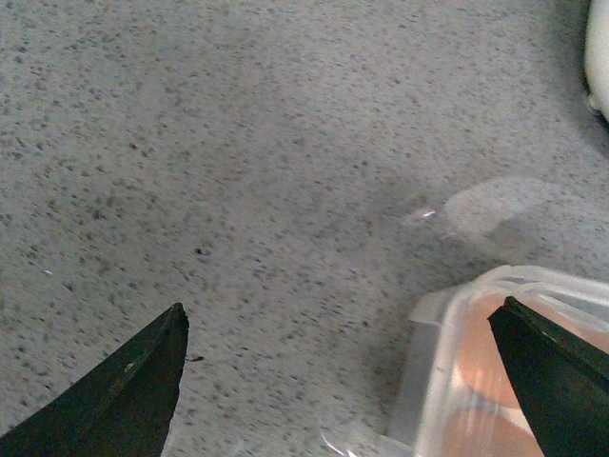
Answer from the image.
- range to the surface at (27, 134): 14.9 centimeters
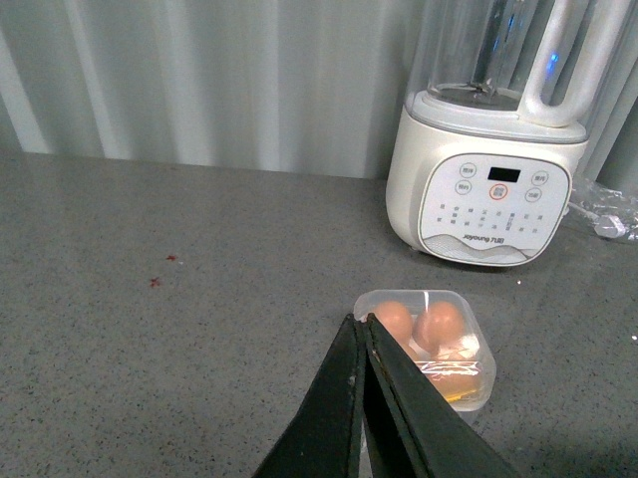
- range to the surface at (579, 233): 61.9 centimeters
